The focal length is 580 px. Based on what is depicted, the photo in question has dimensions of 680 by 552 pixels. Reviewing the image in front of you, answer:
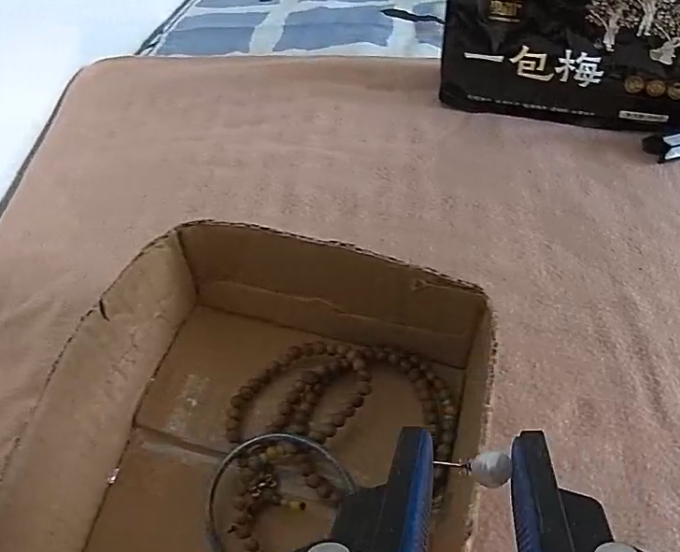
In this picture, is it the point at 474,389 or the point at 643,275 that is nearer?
the point at 474,389

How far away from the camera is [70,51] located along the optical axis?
0.490m

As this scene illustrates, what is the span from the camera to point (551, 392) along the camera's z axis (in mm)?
280

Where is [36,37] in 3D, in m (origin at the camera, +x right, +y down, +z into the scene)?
(-0.280, -0.207, 0.430)

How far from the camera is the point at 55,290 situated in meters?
0.341

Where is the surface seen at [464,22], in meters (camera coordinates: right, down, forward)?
(0.089, -0.197, 0.409)

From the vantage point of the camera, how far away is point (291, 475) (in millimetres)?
250

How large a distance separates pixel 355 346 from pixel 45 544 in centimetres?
18.4

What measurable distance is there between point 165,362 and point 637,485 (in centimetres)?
24.7

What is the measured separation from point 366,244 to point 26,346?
223 millimetres

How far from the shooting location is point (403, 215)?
14.82 inches

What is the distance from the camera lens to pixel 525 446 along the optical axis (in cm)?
10.7

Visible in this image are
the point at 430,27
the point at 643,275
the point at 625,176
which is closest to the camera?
the point at 643,275

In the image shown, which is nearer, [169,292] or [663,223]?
[169,292]

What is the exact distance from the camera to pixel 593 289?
327mm

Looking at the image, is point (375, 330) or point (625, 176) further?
point (625, 176)

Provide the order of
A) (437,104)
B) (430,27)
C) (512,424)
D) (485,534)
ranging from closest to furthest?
1. (485,534)
2. (512,424)
3. (437,104)
4. (430,27)

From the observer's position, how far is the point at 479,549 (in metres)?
0.228

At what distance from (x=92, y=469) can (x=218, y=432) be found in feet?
0.215

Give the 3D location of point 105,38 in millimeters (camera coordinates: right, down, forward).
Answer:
(-265, -251, 551)

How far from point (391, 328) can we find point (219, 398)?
0.093 meters

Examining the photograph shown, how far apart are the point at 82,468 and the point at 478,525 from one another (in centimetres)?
18.3

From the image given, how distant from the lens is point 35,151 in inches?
17.98
